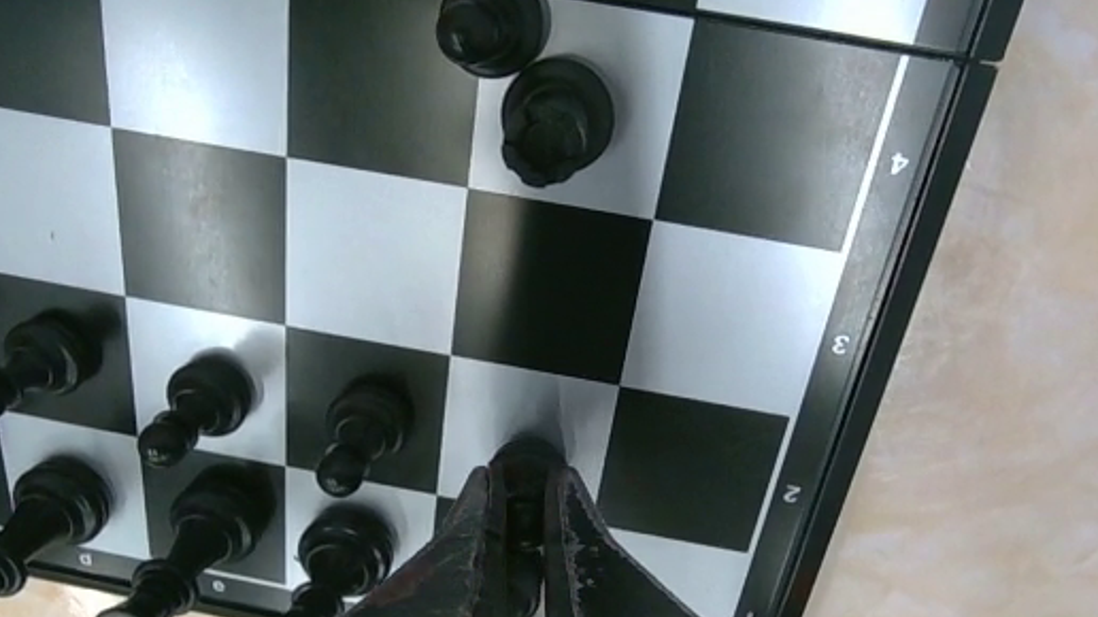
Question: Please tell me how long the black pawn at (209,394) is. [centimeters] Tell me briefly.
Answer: That's around 2.3 centimetres.

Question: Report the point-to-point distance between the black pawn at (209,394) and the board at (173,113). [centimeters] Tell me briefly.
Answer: ~5.0 centimetres

